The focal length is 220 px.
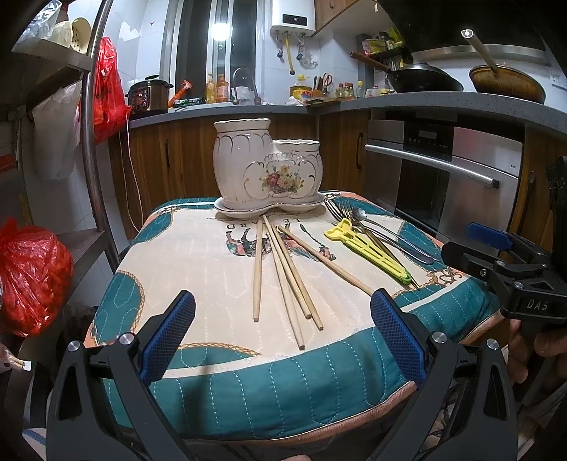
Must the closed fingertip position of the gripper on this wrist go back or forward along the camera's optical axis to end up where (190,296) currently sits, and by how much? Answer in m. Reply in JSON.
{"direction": "back", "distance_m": 0.025}

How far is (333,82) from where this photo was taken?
128.7cm

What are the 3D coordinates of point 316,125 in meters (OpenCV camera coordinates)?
(0.202, -0.611, 1.126)

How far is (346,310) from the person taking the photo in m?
0.158

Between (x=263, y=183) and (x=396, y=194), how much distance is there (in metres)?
0.526

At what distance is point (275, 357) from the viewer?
12.2cm

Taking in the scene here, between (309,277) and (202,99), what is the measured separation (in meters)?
1.734

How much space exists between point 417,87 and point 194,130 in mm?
1072

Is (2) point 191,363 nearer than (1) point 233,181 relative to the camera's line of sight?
Yes

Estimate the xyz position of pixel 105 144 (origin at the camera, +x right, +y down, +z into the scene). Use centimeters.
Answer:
(-95.9, -48.4, 82.9)

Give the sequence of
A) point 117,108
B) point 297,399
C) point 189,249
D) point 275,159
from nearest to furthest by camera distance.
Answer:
point 297,399 → point 189,249 → point 275,159 → point 117,108

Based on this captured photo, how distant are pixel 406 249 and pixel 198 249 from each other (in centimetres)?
26.2

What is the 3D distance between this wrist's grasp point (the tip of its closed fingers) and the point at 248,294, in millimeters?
60

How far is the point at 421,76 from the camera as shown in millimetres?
535

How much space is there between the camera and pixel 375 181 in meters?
0.734

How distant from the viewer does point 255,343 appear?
0.133m

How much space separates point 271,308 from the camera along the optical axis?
16.6 cm

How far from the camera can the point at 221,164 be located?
0.291 metres

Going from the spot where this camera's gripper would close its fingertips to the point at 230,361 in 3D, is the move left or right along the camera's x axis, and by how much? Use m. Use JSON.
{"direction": "left", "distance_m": 0.032}

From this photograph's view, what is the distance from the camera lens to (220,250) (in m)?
0.249

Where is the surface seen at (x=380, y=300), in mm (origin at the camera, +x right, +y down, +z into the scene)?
(51, 35, 99)

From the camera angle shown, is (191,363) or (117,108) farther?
(117,108)

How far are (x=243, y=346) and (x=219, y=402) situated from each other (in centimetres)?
4.4

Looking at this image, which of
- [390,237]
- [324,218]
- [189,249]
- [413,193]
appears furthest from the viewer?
[413,193]

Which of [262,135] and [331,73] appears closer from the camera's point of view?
[262,135]

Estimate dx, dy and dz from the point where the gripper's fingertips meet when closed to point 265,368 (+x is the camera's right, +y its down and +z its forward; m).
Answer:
(-0.010, 0.048, -0.015)

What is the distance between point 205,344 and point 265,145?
0.849ft
